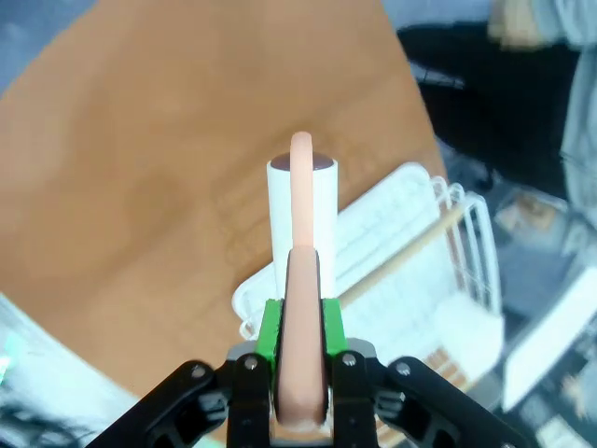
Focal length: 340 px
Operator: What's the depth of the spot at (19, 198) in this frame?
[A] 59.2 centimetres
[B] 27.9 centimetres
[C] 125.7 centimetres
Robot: [B] 27.9 centimetres
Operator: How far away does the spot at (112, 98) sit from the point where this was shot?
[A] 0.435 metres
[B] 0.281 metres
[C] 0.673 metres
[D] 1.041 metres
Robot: [B] 0.281 metres
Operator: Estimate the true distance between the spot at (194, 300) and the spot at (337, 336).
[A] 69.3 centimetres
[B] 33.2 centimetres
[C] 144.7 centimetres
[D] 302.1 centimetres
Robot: [B] 33.2 centimetres
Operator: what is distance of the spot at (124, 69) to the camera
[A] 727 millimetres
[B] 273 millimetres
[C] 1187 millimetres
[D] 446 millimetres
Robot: [B] 273 millimetres
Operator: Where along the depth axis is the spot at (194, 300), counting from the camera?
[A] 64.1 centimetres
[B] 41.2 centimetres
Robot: [B] 41.2 centimetres
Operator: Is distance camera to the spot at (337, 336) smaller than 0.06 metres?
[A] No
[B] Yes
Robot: [A] No
